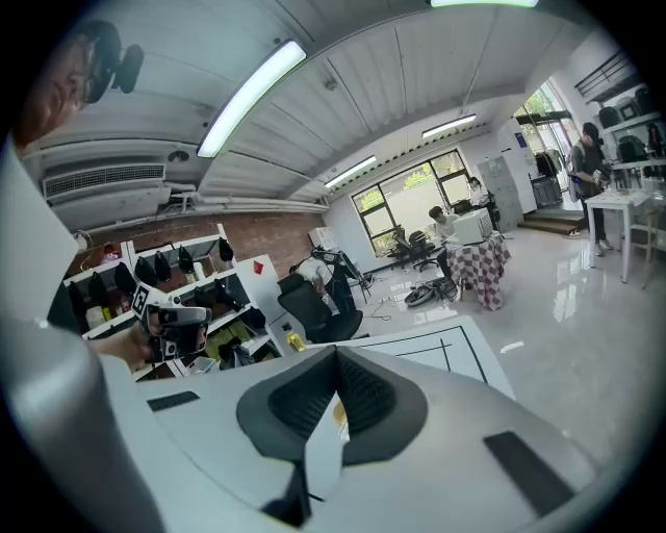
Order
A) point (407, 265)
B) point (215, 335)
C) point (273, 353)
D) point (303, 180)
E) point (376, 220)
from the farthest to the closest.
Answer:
point (376, 220)
point (407, 265)
point (303, 180)
point (273, 353)
point (215, 335)

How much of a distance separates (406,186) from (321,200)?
273.1 centimetres

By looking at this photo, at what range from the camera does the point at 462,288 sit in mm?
1707

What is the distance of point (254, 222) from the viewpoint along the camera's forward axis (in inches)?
115.11

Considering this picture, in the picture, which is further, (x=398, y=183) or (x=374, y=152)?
(x=398, y=183)

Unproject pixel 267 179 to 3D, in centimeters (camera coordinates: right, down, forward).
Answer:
(-132.2, -179.1, 275.1)

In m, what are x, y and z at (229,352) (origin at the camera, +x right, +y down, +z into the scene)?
(-0.843, 0.668, 1.041)

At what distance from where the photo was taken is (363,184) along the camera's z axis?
4.514 metres

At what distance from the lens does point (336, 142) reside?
7.880ft

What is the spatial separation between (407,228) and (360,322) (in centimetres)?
388.2

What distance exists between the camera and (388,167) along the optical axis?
157.75 inches

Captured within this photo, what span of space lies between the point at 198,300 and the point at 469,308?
9.605ft

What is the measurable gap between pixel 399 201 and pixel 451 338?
16.043ft

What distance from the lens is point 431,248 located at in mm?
3201

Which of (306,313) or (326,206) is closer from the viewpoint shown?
(306,313)

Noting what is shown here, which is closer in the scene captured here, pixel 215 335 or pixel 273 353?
pixel 215 335

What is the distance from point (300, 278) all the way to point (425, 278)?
2.457 metres

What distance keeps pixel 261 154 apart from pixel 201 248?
5.421 feet

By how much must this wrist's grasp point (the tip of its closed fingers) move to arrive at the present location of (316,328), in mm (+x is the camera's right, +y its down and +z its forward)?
(-165, 529, 1383)

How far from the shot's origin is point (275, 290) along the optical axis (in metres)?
2.126

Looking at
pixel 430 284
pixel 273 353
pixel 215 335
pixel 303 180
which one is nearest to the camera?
pixel 215 335

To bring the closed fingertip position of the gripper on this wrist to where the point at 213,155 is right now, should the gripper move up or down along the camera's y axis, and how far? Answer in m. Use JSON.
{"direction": "up", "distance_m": 1.197}

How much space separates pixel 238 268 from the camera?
1.743 metres

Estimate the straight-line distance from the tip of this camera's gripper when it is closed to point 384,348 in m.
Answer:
0.532

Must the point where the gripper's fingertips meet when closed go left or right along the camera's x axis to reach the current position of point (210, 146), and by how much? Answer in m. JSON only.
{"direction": "left", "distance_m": 1.147}

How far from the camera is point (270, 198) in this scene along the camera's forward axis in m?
3.516

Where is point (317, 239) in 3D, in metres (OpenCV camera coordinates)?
(-0.444, -0.796, 4.193)
